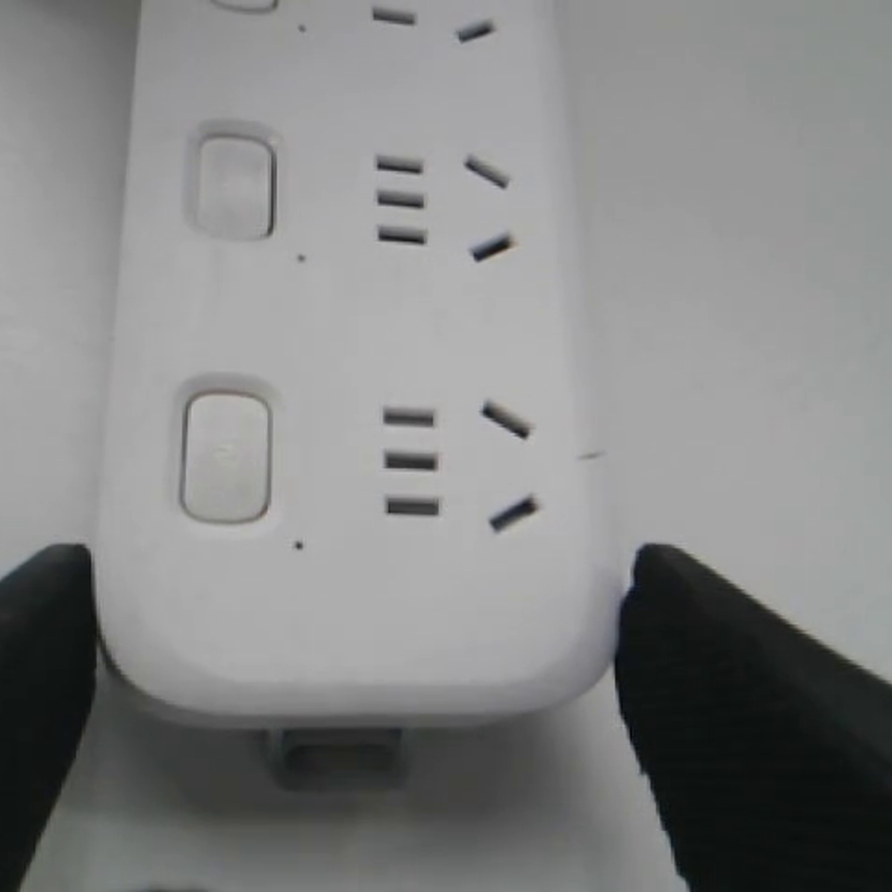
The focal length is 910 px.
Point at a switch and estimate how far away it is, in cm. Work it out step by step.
Position in the image: (225, 452)
Endpoints: (226, 393), (226, 523)
Size in pixels = 523 - 393 = 130 px
Real size ≈ 1.6 cm
Depth = focal length * real size / size in pixels = 910 * 1.6 / 130 = 11.2 cm
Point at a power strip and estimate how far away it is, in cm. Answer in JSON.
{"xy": [359, 595], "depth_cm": 10.3}
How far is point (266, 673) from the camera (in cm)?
9.9
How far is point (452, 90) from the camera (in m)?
0.130
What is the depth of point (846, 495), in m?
0.168
